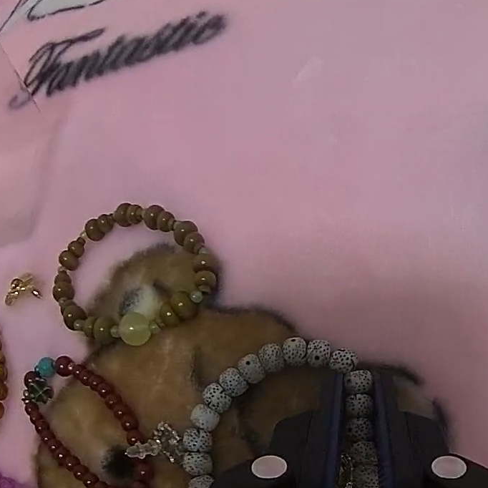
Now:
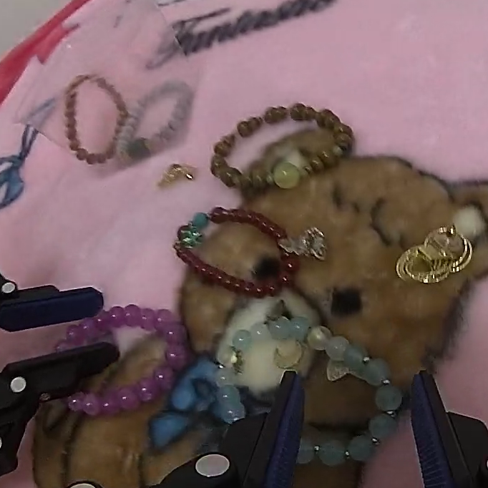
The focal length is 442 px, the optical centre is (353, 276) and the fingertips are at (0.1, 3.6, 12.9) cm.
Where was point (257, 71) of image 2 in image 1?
[120, 133]
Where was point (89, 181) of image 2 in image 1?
out of view
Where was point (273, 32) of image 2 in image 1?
[146, 71]
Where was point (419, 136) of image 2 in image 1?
[306, 275]
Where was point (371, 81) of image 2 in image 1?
[249, 168]
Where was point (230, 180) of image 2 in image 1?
[71, 323]
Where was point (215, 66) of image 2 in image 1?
[78, 117]
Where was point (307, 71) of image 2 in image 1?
[175, 140]
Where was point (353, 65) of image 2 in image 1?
[230, 140]
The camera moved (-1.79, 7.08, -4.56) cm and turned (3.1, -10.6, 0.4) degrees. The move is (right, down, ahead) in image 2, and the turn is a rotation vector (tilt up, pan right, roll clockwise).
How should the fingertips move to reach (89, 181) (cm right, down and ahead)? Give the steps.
In image 1: out of view, so can't triangulate
Estimated depth ≈ 25.2 cm
Right of the camera ≈ -17.7 cm
Down from the camera ≈ -6.4 cm
From the fingertips = (right, down, depth) − fingertips = (-17.7, -6.4, 25.2) − (0.1, 3.6, 12.9) = (-17.8, -10.0, 12.3) cm
Between the fingers? no
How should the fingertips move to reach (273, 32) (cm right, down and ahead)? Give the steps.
In image 1: (146, 71)
Lens distortion: too large to triangulate
Estimated depth ≈ 26.6 cm
Right of the camera ≈ -5.5 cm
Down from the camera ≈ -16.8 cm
From the fingertips = (right, down, depth) − fingertips = (-5.5, -16.8, 26.6) − (0.1, 3.6, 12.9) = (-5.6, -20.4, 13.7) cm
Between the fingers? no
